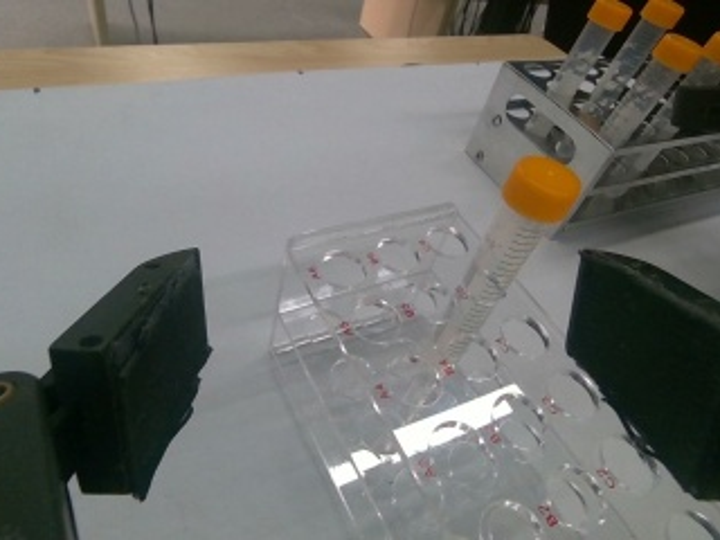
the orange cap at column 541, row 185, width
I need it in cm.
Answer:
Approximately 2 centimetres.
